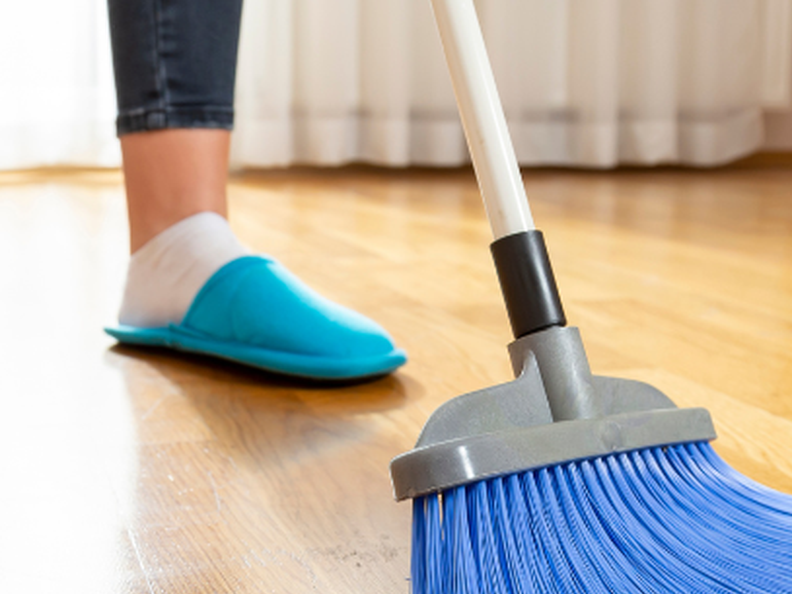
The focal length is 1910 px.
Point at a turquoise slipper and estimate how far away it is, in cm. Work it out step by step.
Location: (275, 326)
Edge pixels: (108, 326), (403, 353)
Apparent span = √((403 − 108)² + (353 − 326)²) = 296 px
Real span ≈ 21.4 cm
Distance from the camera = focal length × real span ÷ apparent span = 1910 × 21.4 ÷ 296 = 138.1 cm
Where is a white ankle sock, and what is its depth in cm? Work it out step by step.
Location: (176, 269)
Edge pixels: (121, 322), (226, 219)
Apparent span = √((226 − 121)² + (322 − 219)²) = 147 px
Real span ≈ 11.1 cm
Distance from the camera = focal length × real span ÷ apparent span = 1910 × 11.1 ÷ 147 = 144.2 cm
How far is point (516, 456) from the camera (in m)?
0.926
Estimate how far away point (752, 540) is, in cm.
96.8
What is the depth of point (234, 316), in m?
1.397
